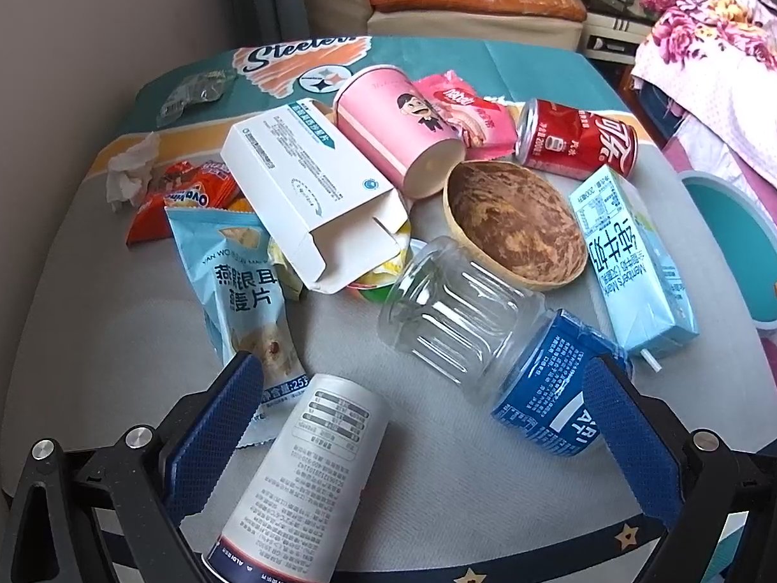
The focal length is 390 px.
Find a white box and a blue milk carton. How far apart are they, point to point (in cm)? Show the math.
White box: at (310, 185), depth ≈ 22.0 cm
Blue milk carton: at (629, 262), depth ≈ 20.5 cm
Gap in the image plane ≈ 19.1 cm
Depth gap = 22.0 - 20.5 = 1.5 cm
Distance = sqrt(gap in the image plane^2 + depth gap^2) = sqrt(19.1^2 + 1.5^2) = 19.2 cm
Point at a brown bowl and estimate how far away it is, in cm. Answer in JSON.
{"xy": [514, 233], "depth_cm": 27.3}
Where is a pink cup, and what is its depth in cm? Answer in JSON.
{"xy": [399, 134], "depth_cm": 24.3}
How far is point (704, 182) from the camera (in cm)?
42.5
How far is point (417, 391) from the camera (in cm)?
20.4
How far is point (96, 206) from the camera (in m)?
0.27
